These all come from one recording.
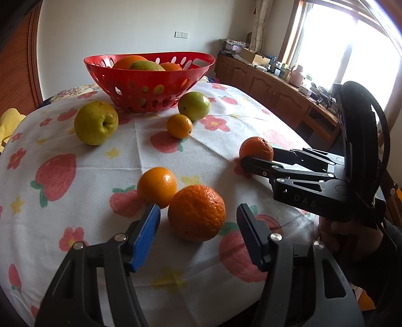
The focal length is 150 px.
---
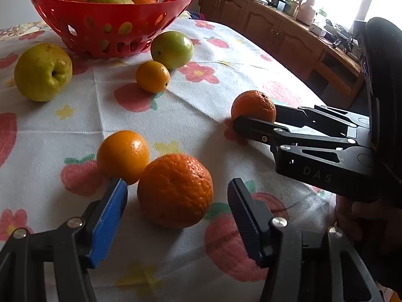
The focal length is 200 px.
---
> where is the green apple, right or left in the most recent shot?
left
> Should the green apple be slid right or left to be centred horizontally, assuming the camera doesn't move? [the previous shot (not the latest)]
right
